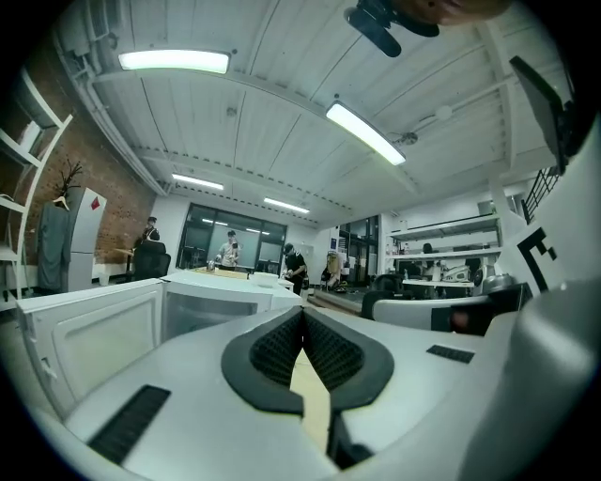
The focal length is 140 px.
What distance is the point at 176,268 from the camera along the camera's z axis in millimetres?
3472

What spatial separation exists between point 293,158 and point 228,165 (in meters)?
1.429

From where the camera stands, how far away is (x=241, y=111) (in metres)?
1.429

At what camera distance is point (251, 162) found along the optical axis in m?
2.535

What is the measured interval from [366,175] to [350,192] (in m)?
0.707

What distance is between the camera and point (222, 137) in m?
1.873

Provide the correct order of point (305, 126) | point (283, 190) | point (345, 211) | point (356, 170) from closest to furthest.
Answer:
point (305, 126) < point (356, 170) < point (283, 190) < point (345, 211)

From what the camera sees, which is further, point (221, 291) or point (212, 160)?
point (212, 160)

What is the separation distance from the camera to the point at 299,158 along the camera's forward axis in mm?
2308

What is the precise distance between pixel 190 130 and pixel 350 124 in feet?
8.053

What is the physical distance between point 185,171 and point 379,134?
13.391 feet

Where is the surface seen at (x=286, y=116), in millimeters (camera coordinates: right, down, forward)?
(-190, -1604, 1511)

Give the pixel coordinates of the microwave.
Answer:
[220, 304]

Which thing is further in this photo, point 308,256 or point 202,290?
point 308,256

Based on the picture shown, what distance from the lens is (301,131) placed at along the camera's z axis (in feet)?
5.686

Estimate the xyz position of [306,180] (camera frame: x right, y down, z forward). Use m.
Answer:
(0.114, -1.266, 2.978)

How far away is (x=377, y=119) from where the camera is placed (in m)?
1.329

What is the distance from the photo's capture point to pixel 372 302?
37.15 inches
